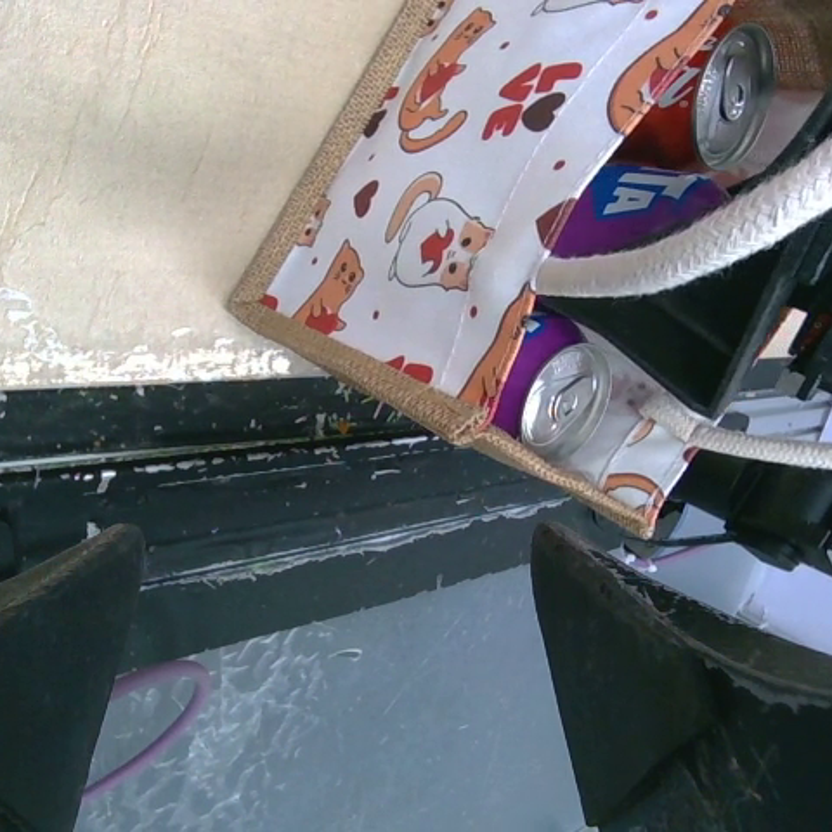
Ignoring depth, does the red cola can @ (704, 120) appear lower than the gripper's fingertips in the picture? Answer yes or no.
No
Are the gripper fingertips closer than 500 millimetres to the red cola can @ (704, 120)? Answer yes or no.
Yes
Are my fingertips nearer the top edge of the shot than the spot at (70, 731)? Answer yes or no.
Yes
